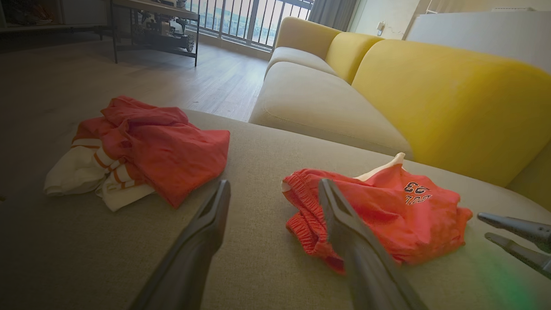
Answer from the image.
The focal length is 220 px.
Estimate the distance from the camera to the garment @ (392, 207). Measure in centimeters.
I'd estimate 28.3 cm.
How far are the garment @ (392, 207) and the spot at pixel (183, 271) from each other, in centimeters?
Roughly 28.3 cm in a straight line.
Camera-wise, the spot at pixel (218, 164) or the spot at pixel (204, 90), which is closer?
Should be the spot at pixel (218, 164).
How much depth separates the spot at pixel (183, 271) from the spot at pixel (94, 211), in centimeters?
by 16.1 cm
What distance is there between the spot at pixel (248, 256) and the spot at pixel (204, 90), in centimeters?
~175.2 cm
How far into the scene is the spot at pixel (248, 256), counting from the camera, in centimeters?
Close to 22.2 cm.
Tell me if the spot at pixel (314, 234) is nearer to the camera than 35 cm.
Yes
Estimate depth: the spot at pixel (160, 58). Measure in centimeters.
Estimated at 225.7 cm.
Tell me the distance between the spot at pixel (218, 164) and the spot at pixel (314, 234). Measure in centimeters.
Around 14.8 cm, point to point.
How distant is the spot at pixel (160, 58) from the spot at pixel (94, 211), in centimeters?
Somewhere around 247.1 cm.
